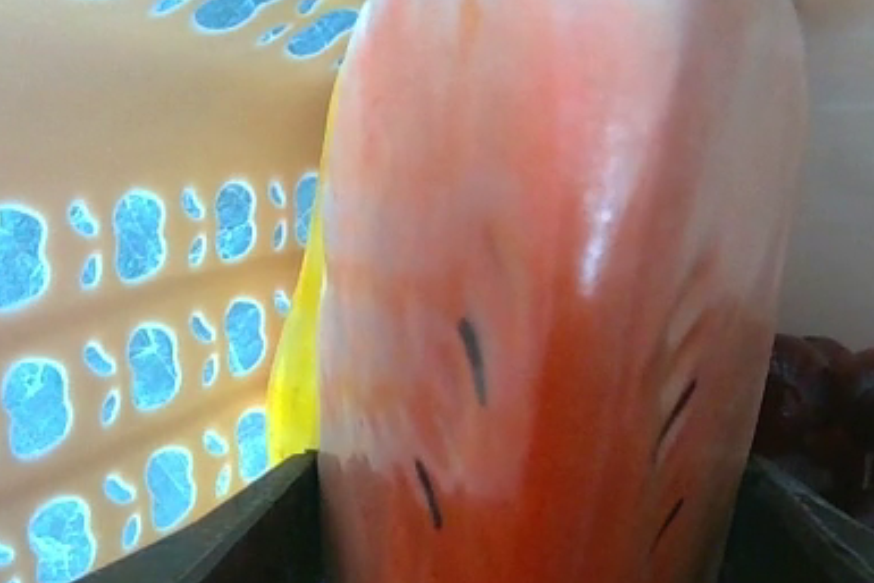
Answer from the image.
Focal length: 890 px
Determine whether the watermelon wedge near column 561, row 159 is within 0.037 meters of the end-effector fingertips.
no

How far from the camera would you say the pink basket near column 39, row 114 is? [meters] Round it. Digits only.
0.11

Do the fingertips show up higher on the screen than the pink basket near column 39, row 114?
no

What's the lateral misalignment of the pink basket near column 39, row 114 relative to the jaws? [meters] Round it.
0.06 to the left

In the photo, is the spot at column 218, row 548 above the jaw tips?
no

